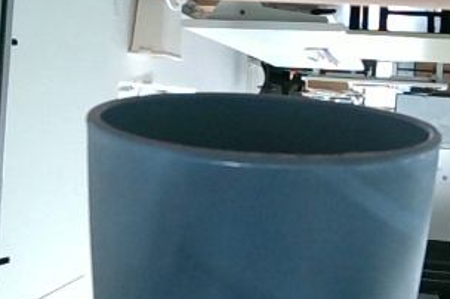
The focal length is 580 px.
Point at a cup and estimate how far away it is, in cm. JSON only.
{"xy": [258, 222], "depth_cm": 9.0}
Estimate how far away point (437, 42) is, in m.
1.618
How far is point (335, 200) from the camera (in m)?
0.092
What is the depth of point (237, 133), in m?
0.155
